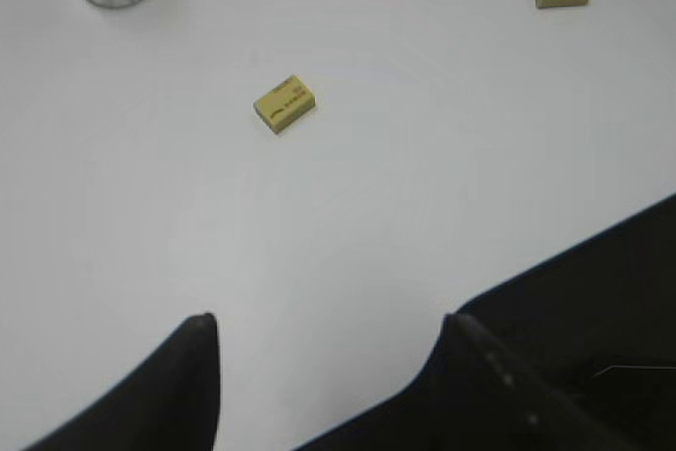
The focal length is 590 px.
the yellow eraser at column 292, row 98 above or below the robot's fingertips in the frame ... above
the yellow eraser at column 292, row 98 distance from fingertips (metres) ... 0.256
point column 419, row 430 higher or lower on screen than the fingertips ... lower
